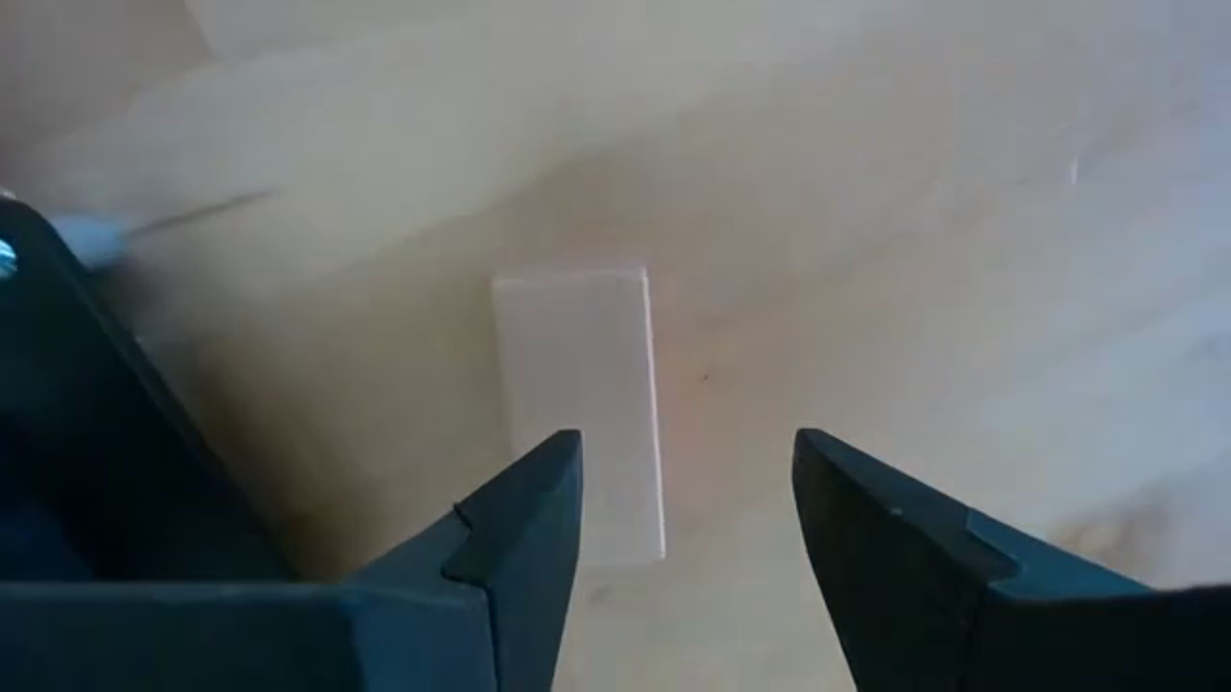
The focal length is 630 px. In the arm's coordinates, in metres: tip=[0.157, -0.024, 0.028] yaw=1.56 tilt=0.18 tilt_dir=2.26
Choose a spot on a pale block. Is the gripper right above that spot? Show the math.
Pale block: pixel (576, 416)
Going straight down, the gripper lands at: (641, 395)
Error right in the image ≈ -0.016 m
Error up in the image ≈ -0.004 m
Image right, in the arm's axes = (cos(yaw), sin(yaw)) = (cos(1.56), sin(1.56)) = (0.011, 1.000)
Image up, in the arm's axes = (-sin(yaw), cos(yaw)) = (-1.000, 0.011)
Move = error right × image right + error up × image up = -0.016 × (0.011, 1.000) + (-0.004) × (-1.000, 0.011) = (0.004, -0.016) m
New position = tip + move = (0.157, -0.024) + (0.004, -0.016) = (0.161, -0.040) m
Length of the move = √(0.004² + (-0.016)²) = 0.016 m
Lined up (within 0.02 m)? 0.016 < 0.02, so yes
